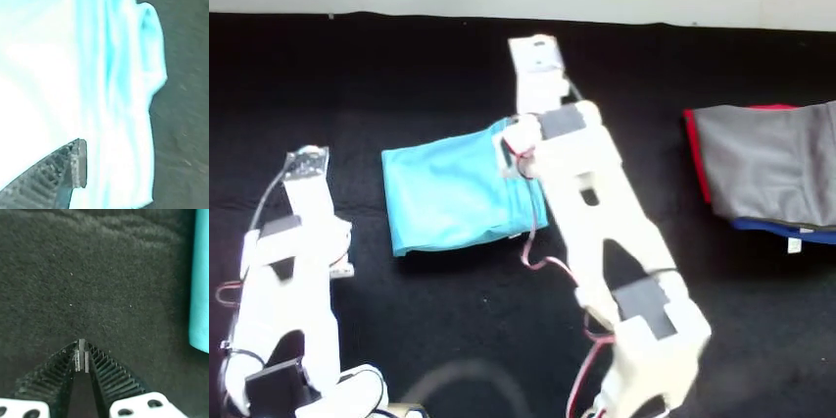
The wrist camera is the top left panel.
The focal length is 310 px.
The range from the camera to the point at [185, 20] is 20.1 cm.
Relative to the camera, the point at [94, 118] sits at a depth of 19.6 cm.
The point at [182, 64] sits 20.4 cm from the camera.
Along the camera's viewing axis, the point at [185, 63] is 20.4 cm out.
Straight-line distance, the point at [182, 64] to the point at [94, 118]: 6.7 cm.
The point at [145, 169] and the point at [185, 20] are 9.8 cm apart.
